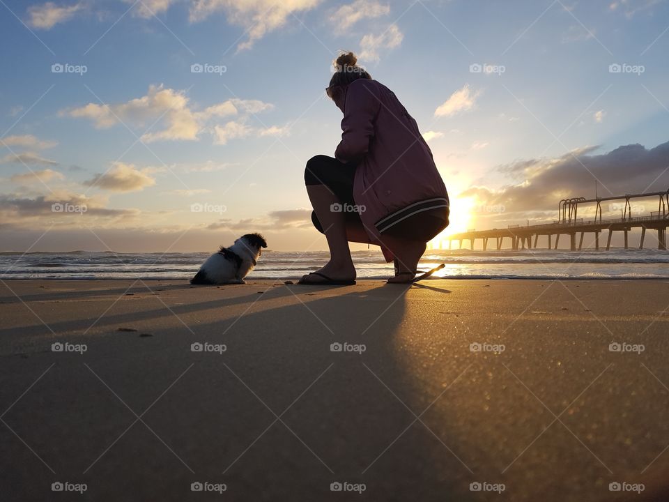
Let me know the length of the pink jacket seen at <386, 158>.
1: 69 centimetres 2: 126 centimetres
Answer: 1
How far back from the lens is the pink jacket seen at <386, 158>?
1: 216 centimetres 2: 126 centimetres 3: 74 centimetres
Answer: 1
How long is the flip flop sandal seen at <327, 281> physically?
1: 16 centimetres 2: 23 centimetres
Answer: 2
